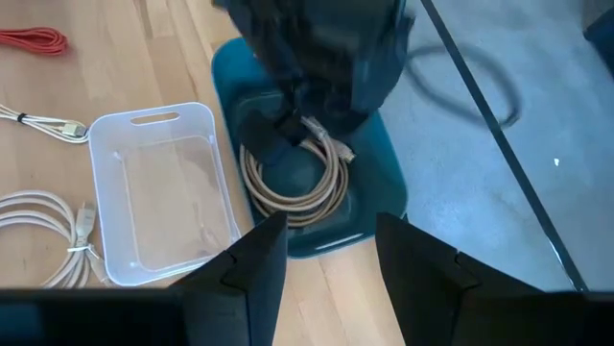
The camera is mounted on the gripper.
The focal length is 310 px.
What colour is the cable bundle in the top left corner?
The cable bundle in the top left corner is red.

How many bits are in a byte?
Eight bits

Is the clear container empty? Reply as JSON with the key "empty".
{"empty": true}

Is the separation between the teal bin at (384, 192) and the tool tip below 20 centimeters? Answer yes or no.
no

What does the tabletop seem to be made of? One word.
Wood

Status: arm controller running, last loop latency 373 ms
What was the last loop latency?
The last loop latency was 373 ms.

